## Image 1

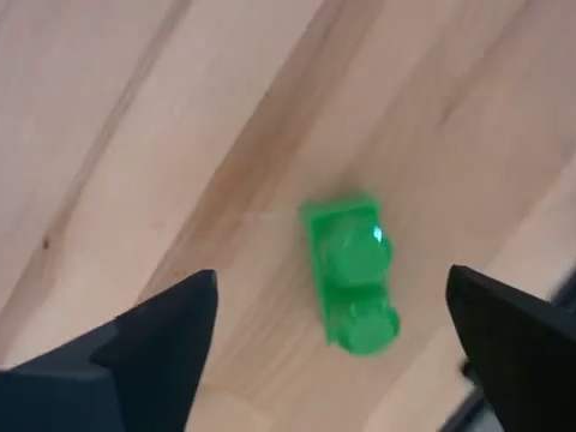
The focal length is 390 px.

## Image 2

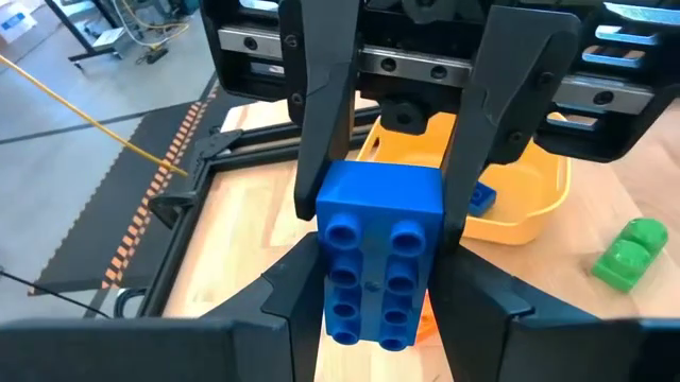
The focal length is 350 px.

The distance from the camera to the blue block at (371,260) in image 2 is 9.6 centimeters.
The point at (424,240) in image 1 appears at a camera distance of 19.8 centimeters.
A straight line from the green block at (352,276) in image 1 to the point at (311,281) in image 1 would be 4.1 centimeters long.
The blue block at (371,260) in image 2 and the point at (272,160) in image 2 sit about 45.7 centimeters from each other.
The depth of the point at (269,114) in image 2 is 60.7 centimeters.
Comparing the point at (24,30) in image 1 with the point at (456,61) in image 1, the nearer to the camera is the point at (24,30) in image 1.
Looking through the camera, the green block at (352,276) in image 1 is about 15.7 centimeters away.
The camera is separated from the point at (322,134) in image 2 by 9.8 centimeters.
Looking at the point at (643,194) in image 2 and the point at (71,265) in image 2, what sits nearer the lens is the point at (643,194) in image 2.
